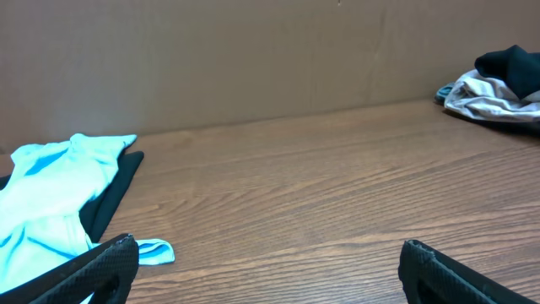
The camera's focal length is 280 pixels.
### left/right distance from the fingertips to the T-shirt located at (46, 207)
Options: 29.9 cm to the right | 29.9 cm to the left
29.9 cm to the left

### What is the remaining forward travel for the fingers to reach the T-shirt located at (46, 207)?
Options: 22.2 cm | 5.0 cm | 46.7 cm | 10.5 cm
22.2 cm

